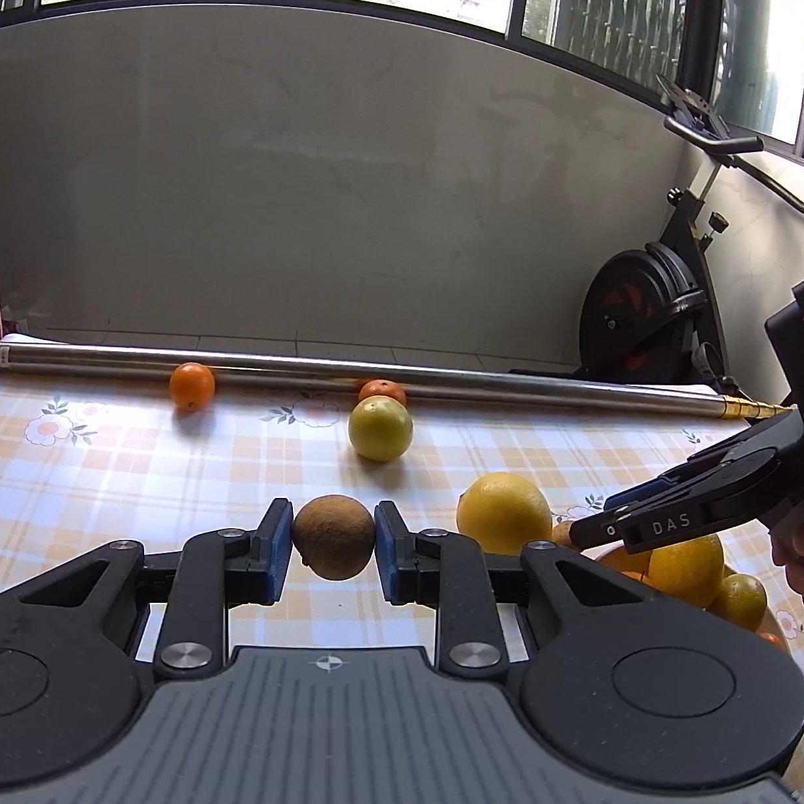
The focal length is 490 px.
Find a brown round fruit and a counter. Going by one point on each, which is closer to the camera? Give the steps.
Brown round fruit: at (333, 537), depth ≈ 13.3 cm
Counter: at (78, 490), depth ≈ 28.8 cm
Comparison: 13.3 < 28.8
Closer: brown round fruit
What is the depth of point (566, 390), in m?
0.45
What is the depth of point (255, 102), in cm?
110.7
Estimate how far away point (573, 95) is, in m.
1.11
